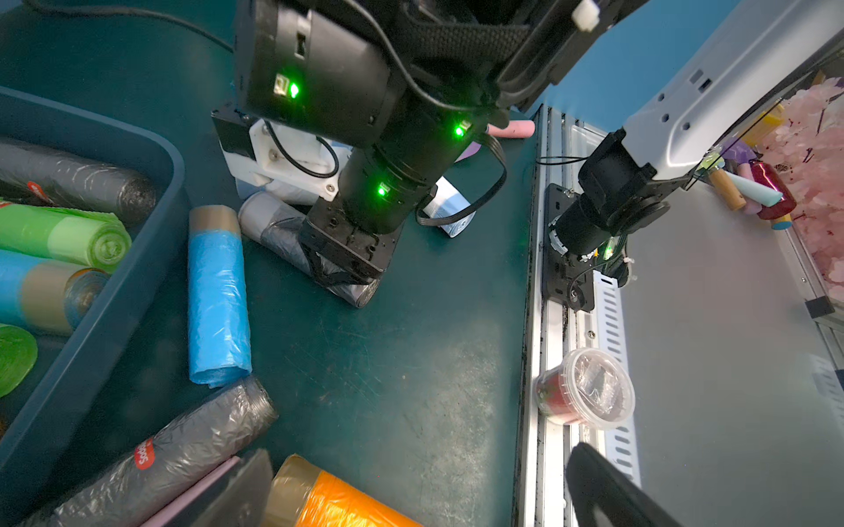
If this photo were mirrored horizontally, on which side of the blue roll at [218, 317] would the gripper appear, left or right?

Left

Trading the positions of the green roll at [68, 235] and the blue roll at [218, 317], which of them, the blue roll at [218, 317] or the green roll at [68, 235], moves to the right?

The green roll

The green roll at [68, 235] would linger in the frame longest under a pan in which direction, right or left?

Left

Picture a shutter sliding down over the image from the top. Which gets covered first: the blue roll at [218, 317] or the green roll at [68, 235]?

The green roll

